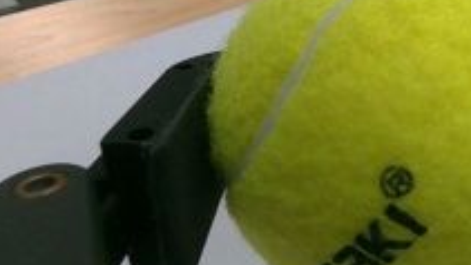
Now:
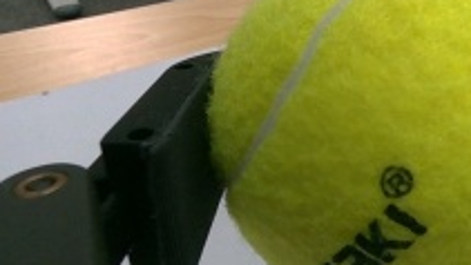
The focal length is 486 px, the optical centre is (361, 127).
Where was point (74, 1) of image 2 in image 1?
[13, 2]
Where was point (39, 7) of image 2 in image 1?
out of view
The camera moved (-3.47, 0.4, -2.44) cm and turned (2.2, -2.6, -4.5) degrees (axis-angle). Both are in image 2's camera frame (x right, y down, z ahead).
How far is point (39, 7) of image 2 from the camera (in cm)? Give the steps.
Same point in image 1: out of view, so can't triangulate
Depth by eye ~ 144.8 cm
